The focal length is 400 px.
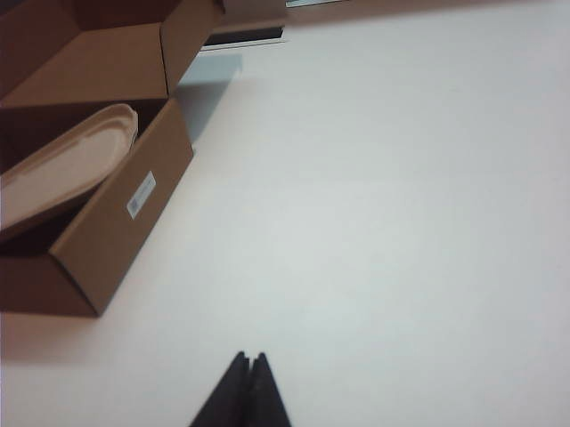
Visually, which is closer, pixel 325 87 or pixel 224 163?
pixel 224 163

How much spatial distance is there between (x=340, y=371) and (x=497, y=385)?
76 mm

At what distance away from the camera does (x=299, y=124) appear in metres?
0.41

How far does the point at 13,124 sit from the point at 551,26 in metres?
0.61

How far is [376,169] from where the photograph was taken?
0.34 metres

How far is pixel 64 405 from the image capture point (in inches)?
8.86

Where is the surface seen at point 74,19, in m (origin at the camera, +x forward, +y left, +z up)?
(0.498, 0.264, 0.237)

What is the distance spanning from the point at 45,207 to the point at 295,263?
0.18 meters

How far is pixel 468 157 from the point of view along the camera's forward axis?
0.33m

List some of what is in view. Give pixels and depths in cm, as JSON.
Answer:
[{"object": "paper box", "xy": [120, 218], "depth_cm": 27.3}, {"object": "lid", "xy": [62, 168], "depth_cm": 34.4}]

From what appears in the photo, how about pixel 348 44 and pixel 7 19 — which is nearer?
pixel 7 19

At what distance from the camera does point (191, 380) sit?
0.733ft

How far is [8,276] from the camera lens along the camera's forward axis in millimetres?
237

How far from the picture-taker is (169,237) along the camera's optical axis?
0.31 m

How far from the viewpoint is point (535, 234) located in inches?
10.34

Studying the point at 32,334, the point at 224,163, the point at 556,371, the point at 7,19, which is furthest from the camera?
the point at 7,19

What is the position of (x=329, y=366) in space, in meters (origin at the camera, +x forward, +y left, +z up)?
(0.218, -0.021, -0.083)

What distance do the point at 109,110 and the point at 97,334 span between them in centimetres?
20.3
